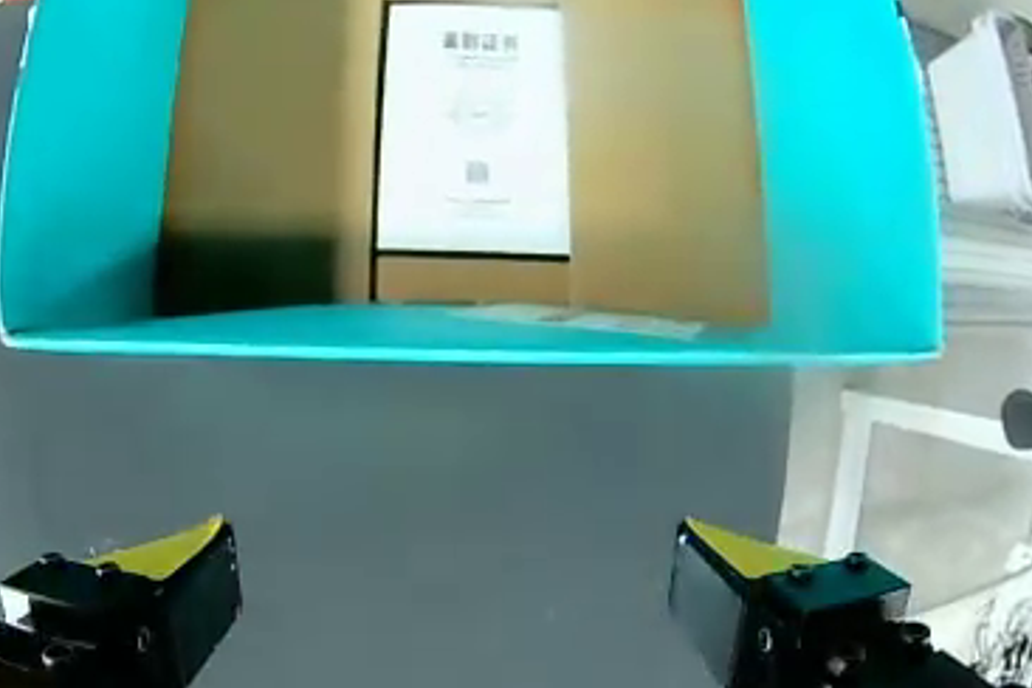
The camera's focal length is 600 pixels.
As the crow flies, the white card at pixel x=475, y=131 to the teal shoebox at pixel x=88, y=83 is 22.4 cm.
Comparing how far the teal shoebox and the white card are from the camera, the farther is the white card.
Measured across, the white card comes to 11.5 cm.
